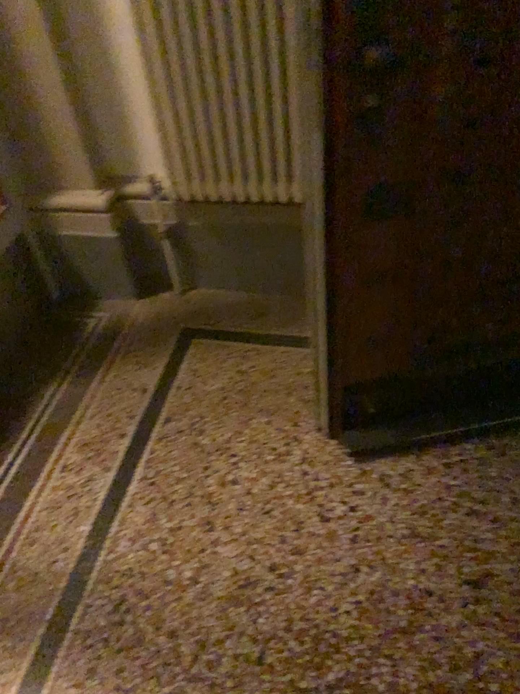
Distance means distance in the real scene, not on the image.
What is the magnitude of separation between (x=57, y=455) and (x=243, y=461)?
55 cm

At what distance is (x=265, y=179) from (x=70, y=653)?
1.37 m

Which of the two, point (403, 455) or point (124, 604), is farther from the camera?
point (403, 455)

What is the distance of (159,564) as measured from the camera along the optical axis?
1425mm

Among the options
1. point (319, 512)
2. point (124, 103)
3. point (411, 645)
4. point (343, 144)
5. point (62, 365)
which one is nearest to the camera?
point (343, 144)

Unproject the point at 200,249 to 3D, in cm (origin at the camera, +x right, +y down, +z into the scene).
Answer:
(-21, -33, 208)

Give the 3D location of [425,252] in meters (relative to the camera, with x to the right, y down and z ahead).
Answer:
(0.35, -0.18, 1.20)

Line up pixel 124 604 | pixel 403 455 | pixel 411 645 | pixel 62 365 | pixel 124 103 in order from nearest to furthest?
pixel 411 645 < pixel 124 604 < pixel 403 455 < pixel 124 103 < pixel 62 365

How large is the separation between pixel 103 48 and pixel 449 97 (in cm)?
114

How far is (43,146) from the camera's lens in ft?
6.12

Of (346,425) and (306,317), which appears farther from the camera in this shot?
(306,317)

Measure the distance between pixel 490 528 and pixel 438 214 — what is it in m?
0.80

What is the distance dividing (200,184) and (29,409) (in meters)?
0.90

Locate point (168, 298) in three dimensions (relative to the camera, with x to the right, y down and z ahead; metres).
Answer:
(-0.35, -0.16, 2.20)

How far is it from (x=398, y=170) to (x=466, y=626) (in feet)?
3.23

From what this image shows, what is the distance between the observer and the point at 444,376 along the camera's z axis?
1.51 meters

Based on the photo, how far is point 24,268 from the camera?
2.06 meters

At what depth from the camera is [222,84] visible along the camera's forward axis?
1604mm

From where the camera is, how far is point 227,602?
1.34 metres

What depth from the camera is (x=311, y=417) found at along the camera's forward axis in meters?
1.72

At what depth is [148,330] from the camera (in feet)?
6.82

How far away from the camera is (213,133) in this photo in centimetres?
171

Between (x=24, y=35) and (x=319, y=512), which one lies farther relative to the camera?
(x=24, y=35)
